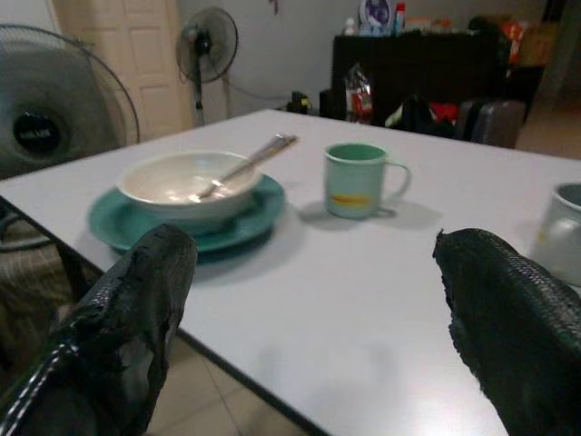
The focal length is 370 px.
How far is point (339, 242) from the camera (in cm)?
42.2
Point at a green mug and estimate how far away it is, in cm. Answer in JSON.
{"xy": [356, 165], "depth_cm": 43.0}
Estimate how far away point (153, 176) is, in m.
0.453
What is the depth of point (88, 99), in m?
0.919
